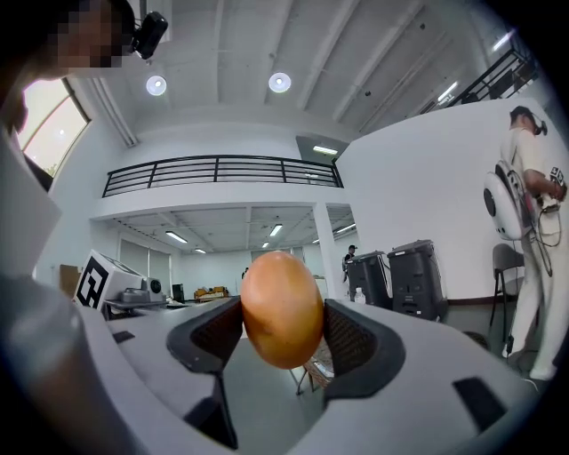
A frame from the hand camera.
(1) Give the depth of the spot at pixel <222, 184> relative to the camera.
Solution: ~2.20 meters
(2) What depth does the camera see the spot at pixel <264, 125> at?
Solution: ~3.13 meters
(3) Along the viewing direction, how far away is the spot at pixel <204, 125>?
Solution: ~2.62 meters
